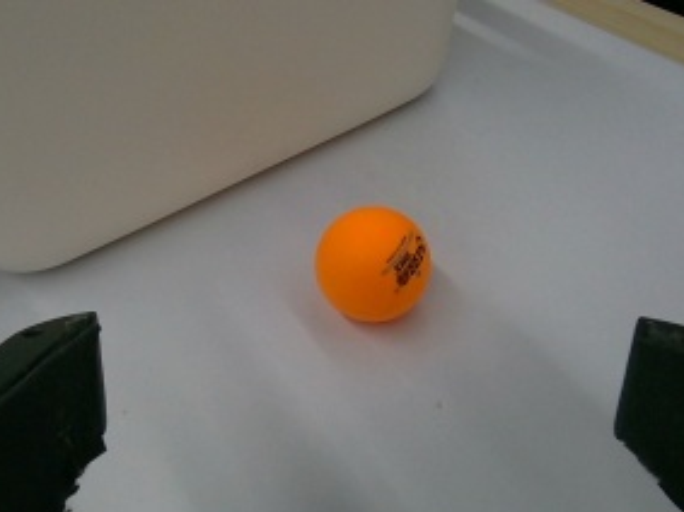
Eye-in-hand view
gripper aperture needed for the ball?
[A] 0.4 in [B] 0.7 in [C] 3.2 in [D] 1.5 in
[D]
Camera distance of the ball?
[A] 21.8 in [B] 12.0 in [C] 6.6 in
[C]
